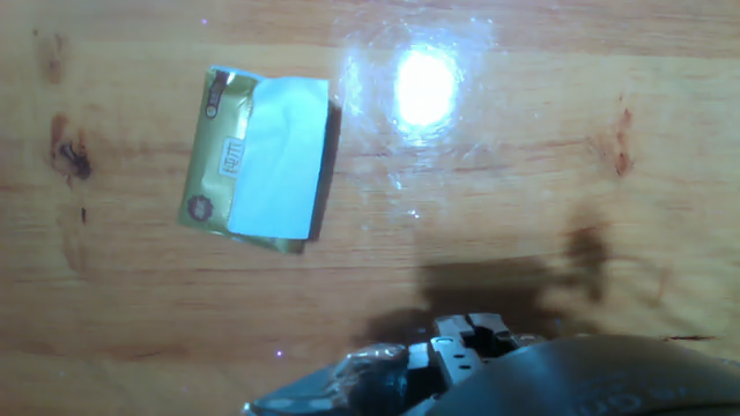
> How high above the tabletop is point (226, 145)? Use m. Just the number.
0.059
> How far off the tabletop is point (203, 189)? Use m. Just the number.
0.060
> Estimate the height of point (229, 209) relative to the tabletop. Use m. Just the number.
0.060
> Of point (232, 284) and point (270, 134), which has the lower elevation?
point (232, 284)
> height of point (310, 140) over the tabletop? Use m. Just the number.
0.060
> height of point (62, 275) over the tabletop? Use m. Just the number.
0.000
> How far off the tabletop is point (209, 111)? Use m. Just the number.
0.060
